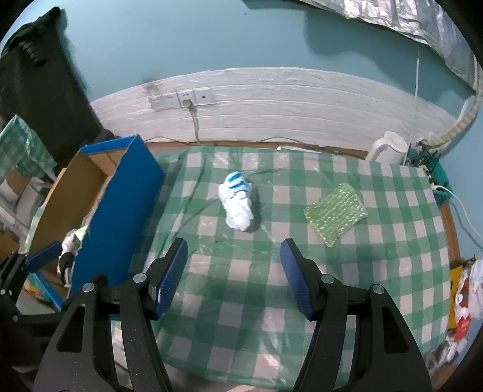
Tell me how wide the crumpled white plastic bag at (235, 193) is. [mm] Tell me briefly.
That'd be about 45 millimetres.
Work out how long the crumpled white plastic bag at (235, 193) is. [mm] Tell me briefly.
Best guess, 89 millimetres.
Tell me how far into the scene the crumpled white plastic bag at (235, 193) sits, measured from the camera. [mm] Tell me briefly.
About 279 millimetres from the camera.
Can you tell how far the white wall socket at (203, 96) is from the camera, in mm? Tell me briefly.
Depth: 732 millimetres.
